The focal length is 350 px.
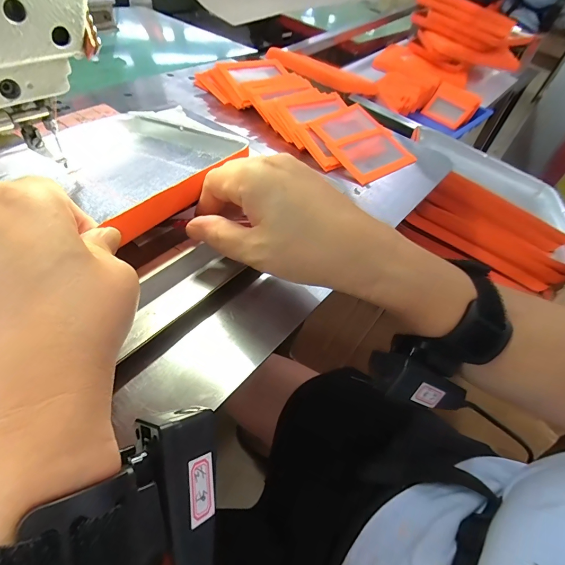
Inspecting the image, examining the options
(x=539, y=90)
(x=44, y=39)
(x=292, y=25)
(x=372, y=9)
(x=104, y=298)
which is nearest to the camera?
(x=104, y=298)

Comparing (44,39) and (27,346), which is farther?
(44,39)

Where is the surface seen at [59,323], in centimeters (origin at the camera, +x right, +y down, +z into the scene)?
(-7.5, 1.4, 11.7)

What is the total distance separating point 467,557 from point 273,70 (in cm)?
56.0

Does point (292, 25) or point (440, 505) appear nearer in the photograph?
point (440, 505)

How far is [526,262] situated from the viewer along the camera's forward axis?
52.8 cm

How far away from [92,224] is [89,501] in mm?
145

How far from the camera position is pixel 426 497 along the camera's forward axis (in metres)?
0.283

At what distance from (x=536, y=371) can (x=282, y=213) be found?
0.195 m

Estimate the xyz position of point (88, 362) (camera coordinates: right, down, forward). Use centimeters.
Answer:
(-6.6, 2.7, 11.8)

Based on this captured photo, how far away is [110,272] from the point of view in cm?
14.5

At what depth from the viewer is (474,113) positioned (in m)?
0.821

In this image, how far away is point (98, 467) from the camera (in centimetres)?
10.8

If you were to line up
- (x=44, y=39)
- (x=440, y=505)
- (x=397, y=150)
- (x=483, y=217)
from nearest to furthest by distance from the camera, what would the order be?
(x=44, y=39), (x=440, y=505), (x=397, y=150), (x=483, y=217)

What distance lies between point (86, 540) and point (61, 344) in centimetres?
5.7

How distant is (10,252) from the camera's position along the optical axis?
0.121 meters

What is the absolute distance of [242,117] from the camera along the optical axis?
446 millimetres

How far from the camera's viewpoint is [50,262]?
0.412 feet

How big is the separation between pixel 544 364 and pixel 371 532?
0.605 ft

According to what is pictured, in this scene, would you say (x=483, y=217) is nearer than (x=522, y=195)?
Yes

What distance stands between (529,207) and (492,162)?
103 mm

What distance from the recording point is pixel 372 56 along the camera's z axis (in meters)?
1.072

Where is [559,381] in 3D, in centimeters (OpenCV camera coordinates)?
(18.3, 6.6, 23.1)
